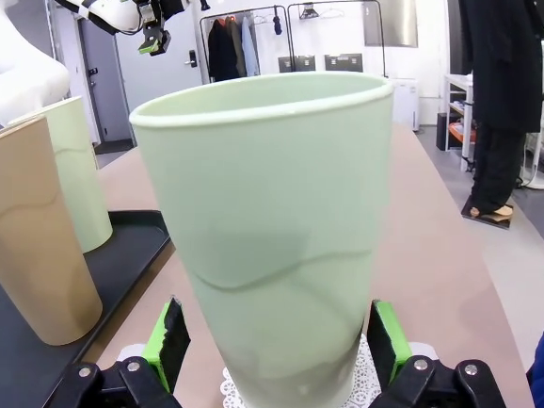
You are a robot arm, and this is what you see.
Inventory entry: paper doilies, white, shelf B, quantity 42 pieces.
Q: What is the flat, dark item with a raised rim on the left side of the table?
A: It is a black tray.
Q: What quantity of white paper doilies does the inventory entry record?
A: The entry records 42 pieces.
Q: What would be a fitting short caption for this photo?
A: Robot gripper approaching a pale green cup
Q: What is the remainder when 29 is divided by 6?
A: Five
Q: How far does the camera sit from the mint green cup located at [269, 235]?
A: 0.08 m
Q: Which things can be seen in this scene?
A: There are cups, a dark tray, a lacy white doily, a table, gripper jaws, a robot arm, and clothes hanging on a rack.
